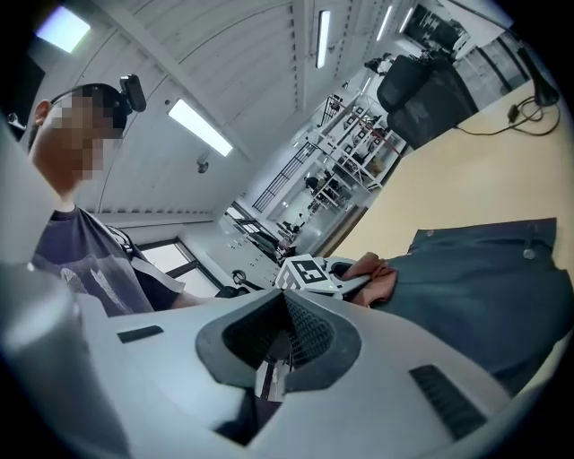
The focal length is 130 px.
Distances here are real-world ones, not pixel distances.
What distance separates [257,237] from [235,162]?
1.973 meters

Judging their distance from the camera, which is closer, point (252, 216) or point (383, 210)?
point (383, 210)

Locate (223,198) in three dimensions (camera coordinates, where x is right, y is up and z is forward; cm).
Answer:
(-160.2, 70.5, 336.0)

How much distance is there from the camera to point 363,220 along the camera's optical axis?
2.162 ft

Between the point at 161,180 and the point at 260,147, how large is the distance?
2.277 meters

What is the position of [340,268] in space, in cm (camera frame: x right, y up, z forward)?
(13.0, -10.1, 29.9)

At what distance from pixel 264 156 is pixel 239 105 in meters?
1.478

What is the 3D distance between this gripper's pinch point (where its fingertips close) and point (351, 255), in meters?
0.523

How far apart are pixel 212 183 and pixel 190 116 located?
1744 millimetres

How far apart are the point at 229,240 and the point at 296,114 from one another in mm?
3421

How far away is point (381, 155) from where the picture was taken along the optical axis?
258.3cm

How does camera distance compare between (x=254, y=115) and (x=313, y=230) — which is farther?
(x=313, y=230)

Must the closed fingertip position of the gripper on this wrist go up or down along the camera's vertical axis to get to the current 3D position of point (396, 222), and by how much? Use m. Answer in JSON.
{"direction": "up", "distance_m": 0.062}

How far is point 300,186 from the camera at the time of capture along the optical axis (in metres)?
3.562

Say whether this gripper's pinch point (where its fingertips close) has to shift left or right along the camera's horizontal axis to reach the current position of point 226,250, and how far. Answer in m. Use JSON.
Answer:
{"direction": "left", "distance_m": 1.022}

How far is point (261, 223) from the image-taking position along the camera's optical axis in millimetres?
3802

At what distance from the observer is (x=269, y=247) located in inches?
144.80

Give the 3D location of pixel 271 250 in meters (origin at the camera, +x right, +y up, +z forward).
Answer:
(-0.373, -0.690, 3.675)

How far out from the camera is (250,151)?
2827mm

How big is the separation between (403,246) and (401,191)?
33.4 centimetres

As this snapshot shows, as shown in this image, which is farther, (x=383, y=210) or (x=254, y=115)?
(x=254, y=115)

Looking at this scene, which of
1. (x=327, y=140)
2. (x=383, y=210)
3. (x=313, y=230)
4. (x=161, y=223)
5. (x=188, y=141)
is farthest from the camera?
(x=313, y=230)

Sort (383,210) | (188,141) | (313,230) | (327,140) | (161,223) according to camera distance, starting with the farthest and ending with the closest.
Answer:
(313,230) > (327,140) > (161,223) > (188,141) > (383,210)

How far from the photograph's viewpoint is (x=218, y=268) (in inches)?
87.27

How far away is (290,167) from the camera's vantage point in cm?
350.1

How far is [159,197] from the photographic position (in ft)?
5.664

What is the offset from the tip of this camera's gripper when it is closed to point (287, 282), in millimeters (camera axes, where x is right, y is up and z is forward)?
(11, -44, 113)
